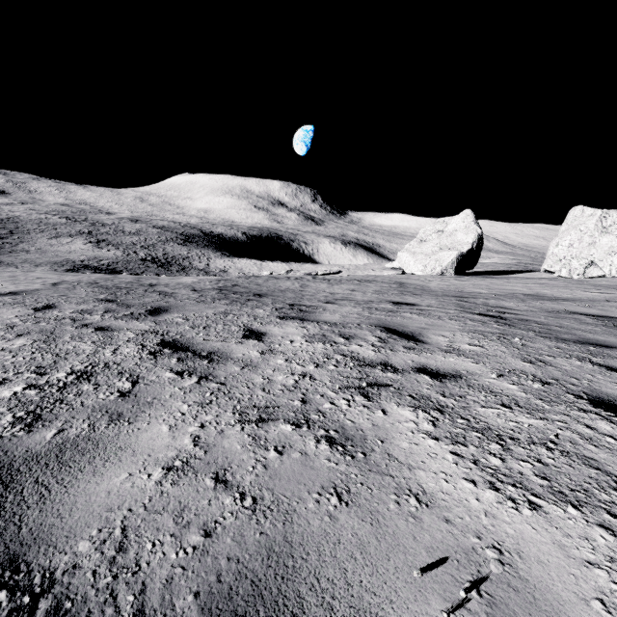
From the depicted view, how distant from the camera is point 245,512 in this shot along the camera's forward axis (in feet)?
4.39

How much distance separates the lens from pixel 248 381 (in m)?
2.70

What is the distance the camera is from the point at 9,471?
1496 millimetres

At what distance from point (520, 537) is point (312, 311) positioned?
5.03 metres

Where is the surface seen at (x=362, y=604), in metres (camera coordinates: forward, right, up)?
(1.00, 0.18, -0.97)

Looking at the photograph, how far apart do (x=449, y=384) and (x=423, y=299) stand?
700 centimetres

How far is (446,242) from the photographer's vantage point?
1036 inches

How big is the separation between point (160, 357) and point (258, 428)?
1.71m

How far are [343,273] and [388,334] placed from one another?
46.8m

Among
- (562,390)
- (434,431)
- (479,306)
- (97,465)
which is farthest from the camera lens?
(479,306)

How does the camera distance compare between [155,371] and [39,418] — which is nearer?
[39,418]

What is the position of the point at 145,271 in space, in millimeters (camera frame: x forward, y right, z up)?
(46094, -24415, 5546)

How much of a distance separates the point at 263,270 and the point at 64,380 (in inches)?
2256

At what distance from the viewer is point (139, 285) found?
10125mm

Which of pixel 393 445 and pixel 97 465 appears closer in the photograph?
pixel 97 465

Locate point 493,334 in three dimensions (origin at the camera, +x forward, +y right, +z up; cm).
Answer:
(420, 251, -35)

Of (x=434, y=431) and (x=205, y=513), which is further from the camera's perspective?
(x=434, y=431)

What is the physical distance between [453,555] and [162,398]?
79.1 inches

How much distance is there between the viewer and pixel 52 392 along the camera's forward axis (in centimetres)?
230

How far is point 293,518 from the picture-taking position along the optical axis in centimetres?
132

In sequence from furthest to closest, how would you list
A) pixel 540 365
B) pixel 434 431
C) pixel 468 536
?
1. pixel 540 365
2. pixel 434 431
3. pixel 468 536

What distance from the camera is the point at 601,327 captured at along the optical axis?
5613 millimetres

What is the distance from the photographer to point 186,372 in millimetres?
2811
